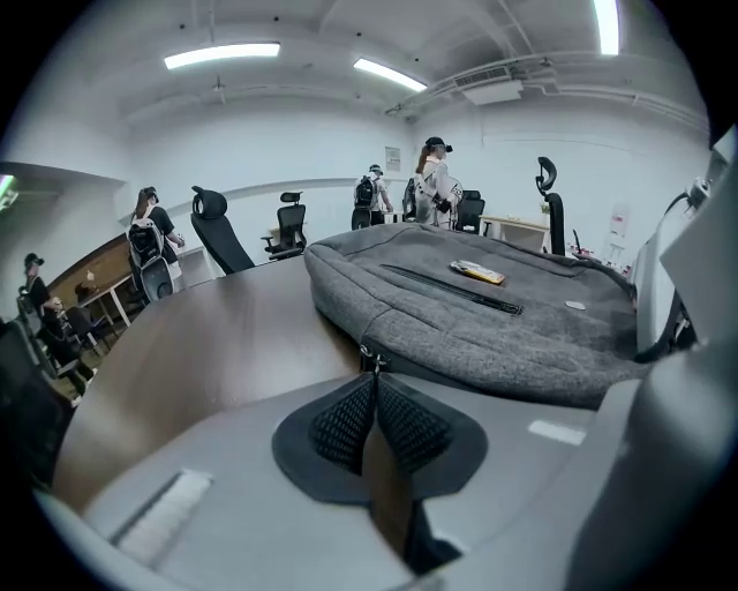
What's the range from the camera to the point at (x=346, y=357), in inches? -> Roughly 6.7 in from the viewpoint.
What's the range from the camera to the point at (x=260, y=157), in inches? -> Roughly 83.4 in from the viewpoint.
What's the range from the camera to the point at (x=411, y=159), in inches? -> Roughly 146.5 in from the viewpoint.
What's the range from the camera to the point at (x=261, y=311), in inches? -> Roughly 10.2 in from the viewpoint.
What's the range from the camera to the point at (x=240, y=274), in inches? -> Roughly 17.2 in from the viewpoint.
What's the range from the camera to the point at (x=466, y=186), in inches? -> Roughly 118.5 in from the viewpoint.
